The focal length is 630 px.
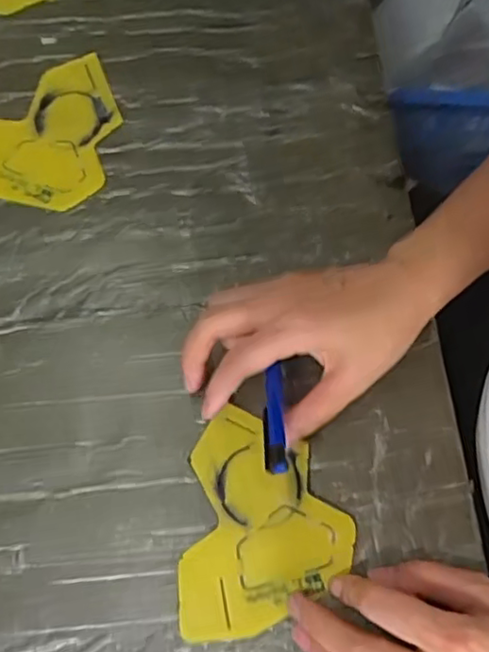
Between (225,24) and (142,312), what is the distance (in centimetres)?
24.1

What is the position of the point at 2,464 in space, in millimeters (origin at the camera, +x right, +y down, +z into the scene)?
(-143, 83, 381)

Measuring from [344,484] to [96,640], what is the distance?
16.2 cm

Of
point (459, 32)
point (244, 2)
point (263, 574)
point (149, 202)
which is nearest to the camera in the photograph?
point (263, 574)

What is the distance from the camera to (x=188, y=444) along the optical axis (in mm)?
378

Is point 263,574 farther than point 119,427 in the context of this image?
No

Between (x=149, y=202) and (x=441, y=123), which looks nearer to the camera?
(x=149, y=202)

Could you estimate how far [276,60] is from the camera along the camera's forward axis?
481 mm

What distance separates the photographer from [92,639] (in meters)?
0.342

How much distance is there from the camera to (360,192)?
44.1 cm

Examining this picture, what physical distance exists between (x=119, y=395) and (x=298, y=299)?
0.129m

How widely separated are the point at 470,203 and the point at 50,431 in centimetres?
29.1

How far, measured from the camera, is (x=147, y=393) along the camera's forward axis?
15.43 inches

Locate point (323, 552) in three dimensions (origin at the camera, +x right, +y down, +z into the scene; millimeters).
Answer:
(45, 128, 352)

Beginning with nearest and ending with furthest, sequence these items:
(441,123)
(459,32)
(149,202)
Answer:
(149,202) < (459,32) < (441,123)

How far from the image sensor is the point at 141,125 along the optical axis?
465mm

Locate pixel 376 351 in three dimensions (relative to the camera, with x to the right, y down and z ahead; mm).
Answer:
(75, 15, 357)

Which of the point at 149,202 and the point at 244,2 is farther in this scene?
the point at 244,2

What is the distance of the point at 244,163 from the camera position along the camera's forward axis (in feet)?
1.482

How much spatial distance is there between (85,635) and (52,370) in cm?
15.6

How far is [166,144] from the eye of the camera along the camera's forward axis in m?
0.459

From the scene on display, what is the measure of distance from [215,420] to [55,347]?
0.378ft

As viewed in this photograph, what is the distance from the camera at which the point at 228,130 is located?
461 millimetres
